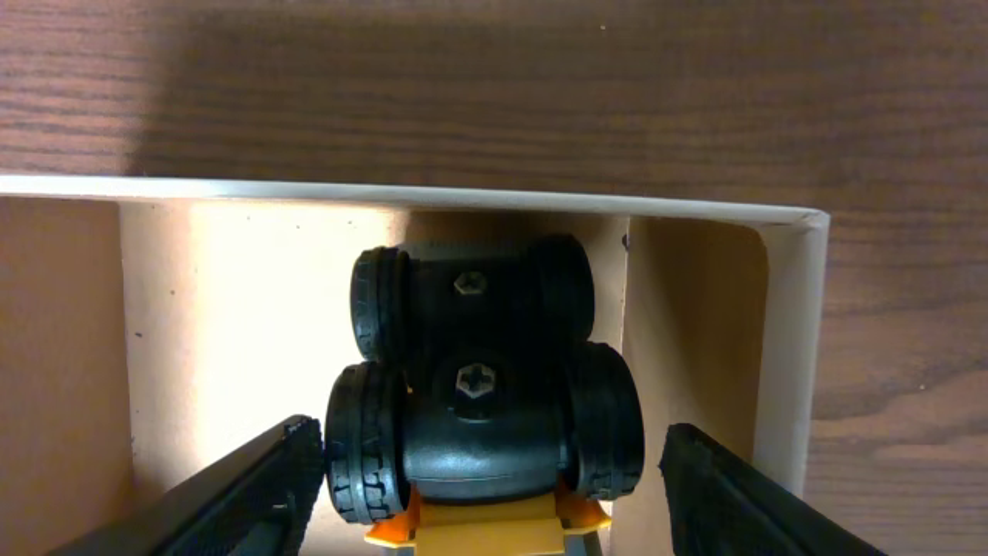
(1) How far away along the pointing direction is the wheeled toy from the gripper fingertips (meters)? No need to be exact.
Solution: 0.01m.
